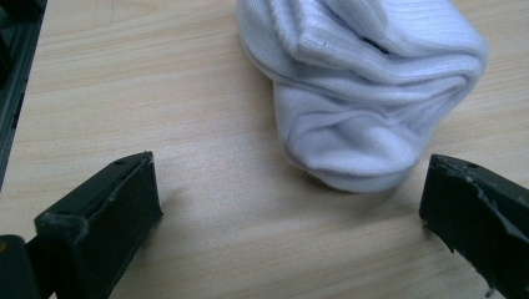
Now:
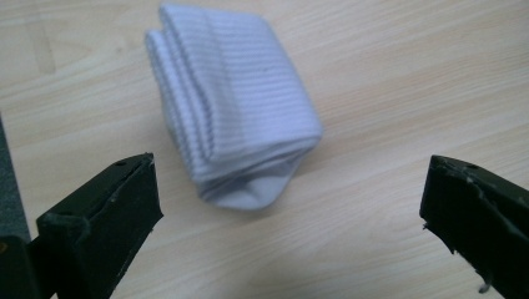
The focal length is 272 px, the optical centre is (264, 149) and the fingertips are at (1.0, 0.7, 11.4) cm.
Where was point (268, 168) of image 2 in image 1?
[404, 107]
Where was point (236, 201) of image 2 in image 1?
[344, 161]
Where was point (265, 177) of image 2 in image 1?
[393, 128]
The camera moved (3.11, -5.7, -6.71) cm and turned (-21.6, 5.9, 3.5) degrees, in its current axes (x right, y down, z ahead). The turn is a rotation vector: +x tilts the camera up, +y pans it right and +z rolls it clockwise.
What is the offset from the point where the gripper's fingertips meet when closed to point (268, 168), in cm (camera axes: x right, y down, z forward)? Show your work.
Same point in image 1: (404, 107)
Lens distortion: small
With the camera's turn undone = (404, 107) rotated by (21.6, -5.9, -3.5) degrees = (381, -14)
Parallax in y = -14 − 168 = -182 px
Pixels from centre = -14 − 149 = -163 px
Depth = (focal length × move down − pixels from centre × move ahead) / parallax = (272 × (-5.7) − (-163) × (-6.71)) / (-182) = (-1550.4 − 1093.73) / (-182) = -2644.13 / (-182) = 14.5 cm
Right of the camera = (x − centre x) × depth / focal length = (268 − 264) × 14.5 / 272 = 0.2 cm
Down from the camera = (y − centre y) × depth / focal length = (168 − 149) × 14.5 / 272 = 1.0 cm
Offset = (right, down, depth) − fingertips = (0.2, 1.0, 14.5) − (1.0, 0.7, 11.4) = (-0.8, 0.3, 3.1) cm
If I closed now, would that point be between the fingertips? no
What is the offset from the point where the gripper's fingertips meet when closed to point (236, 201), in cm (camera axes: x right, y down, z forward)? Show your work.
Same point in image 1: (344, 161)
Lens distortion: small
With the camera's turn undone = (344, 161) rotated by (21.6, -5.9, -3.5) degrees = (315, 52)
Parallax in y = 52 − 201 = -149 px
Pixels from centre = 52 − 149 = -97 px
Depth = (focal length × move down − pixels from centre × move ahead) / parallax = (272 × (-5.7) − (-97) × (-6.71)) / (-149) = (-1550.4 − 650.87) / (-149) = -2201.27 / (-149) = 14.8 cm
Right of the camera = (x − centre x) × depth / focal length = (236 − 264) × 14.8 / 272 = -1.5 cm
Down from the camera = (y − centre y) × depth / focal length = (201 − 149) × 14.8 / 272 = 2.8 cm
Offset = (right, down, depth) − fingertips = (-1.5, 2.8, 14.8) − (1.0, 0.7, 11.4) = (-2.5, 2.1, 3.4) cm
If I closed now, would that point be between the fingertips? no
